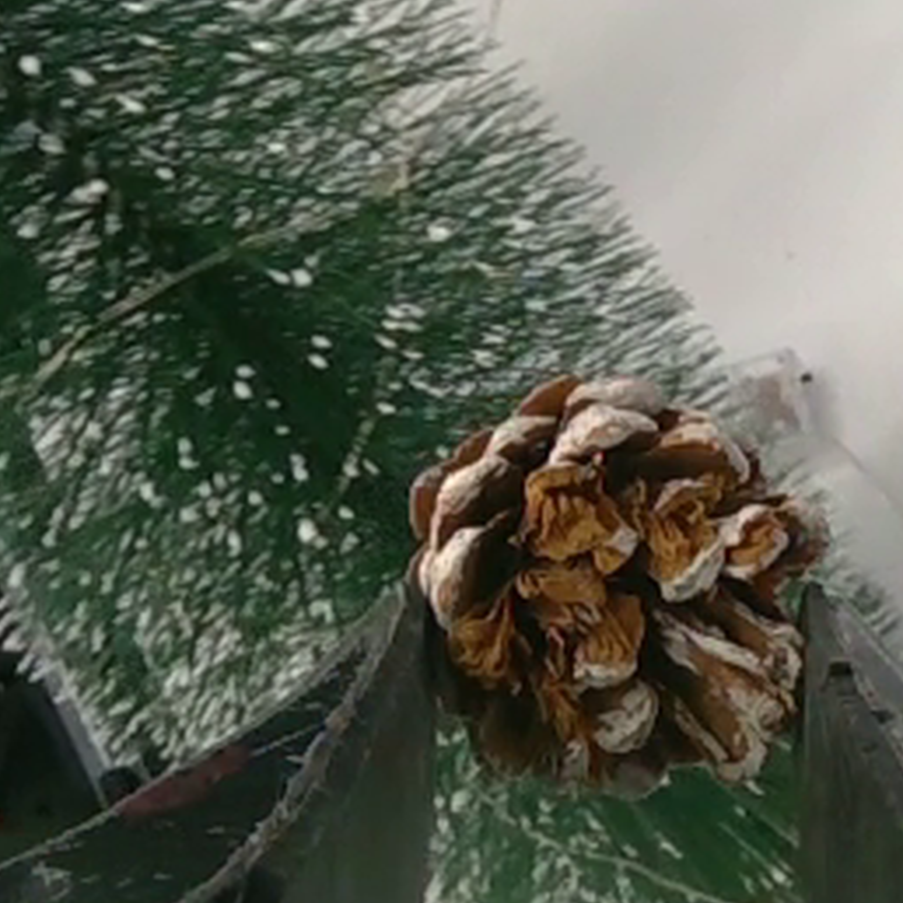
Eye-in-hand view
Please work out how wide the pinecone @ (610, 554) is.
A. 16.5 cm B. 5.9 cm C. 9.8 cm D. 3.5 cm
D.

